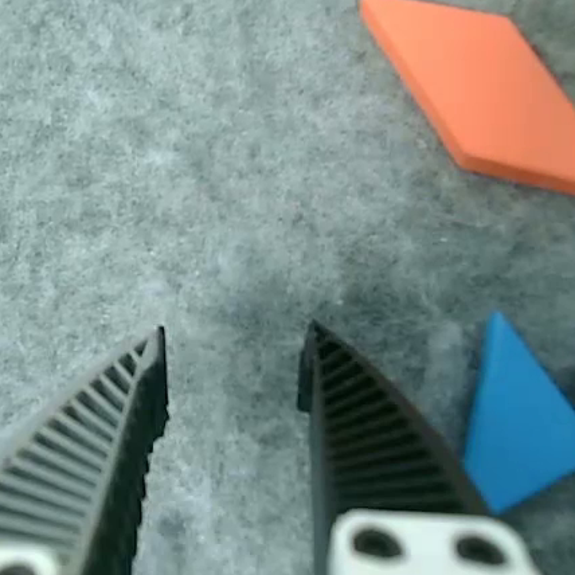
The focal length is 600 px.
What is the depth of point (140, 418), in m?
0.107
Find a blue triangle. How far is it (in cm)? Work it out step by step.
Location: (528, 437)
Edges: (466, 443), (552, 380)
Apparent size = sqrt((552 - 466)^2 + (443 - 380)^2) = 107 px
True size ≈ 2.2 cm
Depth = focal length * true size / apparent size = 600 * 2.2 / 107 = 12.3 cm
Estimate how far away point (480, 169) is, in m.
0.137
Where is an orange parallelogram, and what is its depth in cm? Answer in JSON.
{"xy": [495, 106], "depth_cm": 13.5}
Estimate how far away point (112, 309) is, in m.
0.160
